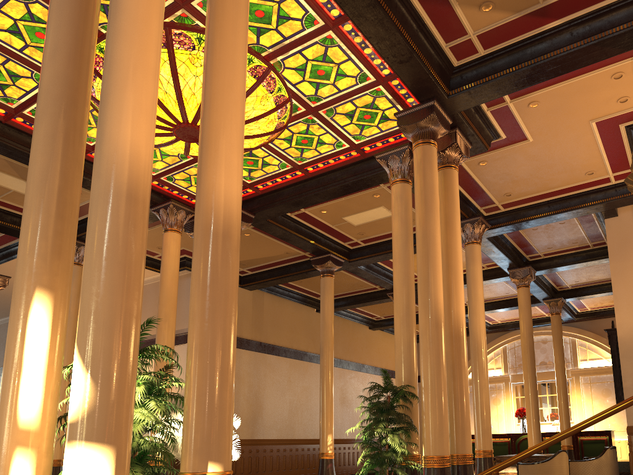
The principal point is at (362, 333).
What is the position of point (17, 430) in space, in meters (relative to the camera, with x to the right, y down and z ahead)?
(-2.17, 0.62, 3.42)

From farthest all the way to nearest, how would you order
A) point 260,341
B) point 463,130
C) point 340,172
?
1. point 260,341
2. point 340,172
3. point 463,130

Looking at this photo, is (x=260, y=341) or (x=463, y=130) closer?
(x=463, y=130)

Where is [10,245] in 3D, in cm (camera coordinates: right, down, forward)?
(-876, -219, 1349)

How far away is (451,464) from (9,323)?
5780 millimetres

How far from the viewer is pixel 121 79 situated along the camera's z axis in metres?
3.43

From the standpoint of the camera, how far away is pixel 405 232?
8.75 m

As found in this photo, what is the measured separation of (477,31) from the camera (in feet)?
22.4

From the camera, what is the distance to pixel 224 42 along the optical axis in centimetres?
430

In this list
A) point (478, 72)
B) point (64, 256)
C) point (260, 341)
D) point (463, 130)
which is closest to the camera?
point (64, 256)

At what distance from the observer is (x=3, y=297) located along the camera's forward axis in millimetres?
18404

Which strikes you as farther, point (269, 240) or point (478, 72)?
point (269, 240)

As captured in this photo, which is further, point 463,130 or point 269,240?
point 269,240

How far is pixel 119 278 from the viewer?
126 inches

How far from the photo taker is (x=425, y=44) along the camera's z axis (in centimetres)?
693

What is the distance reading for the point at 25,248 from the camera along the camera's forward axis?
368 cm

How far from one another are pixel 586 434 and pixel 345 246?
11.4 meters

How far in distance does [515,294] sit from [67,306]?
17.1 metres

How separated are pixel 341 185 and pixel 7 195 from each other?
684 cm

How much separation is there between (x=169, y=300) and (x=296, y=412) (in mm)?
8493

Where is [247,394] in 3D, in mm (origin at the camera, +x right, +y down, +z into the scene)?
(-3331, 1839, 16216)

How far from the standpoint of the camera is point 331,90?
7.89m

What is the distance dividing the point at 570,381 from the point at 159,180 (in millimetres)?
18242
